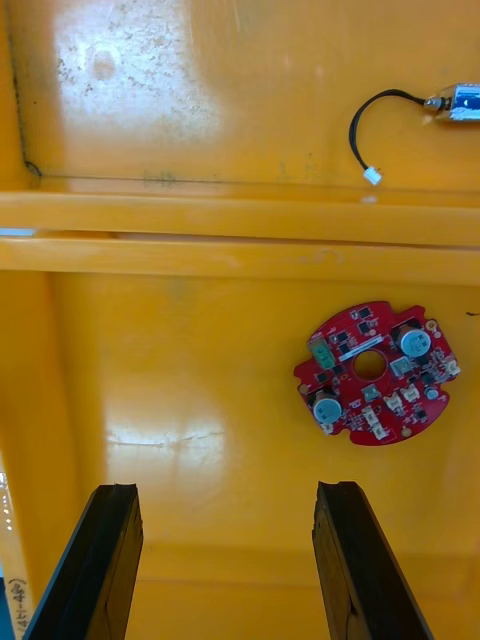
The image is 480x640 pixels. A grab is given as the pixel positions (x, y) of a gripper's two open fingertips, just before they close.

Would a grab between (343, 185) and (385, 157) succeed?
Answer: Yes

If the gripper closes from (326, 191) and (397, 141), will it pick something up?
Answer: Yes

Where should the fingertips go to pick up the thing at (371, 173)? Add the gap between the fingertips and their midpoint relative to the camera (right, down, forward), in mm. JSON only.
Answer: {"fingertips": [[338, 179], [385, 152]], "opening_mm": 27, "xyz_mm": [69, -76, 205]}

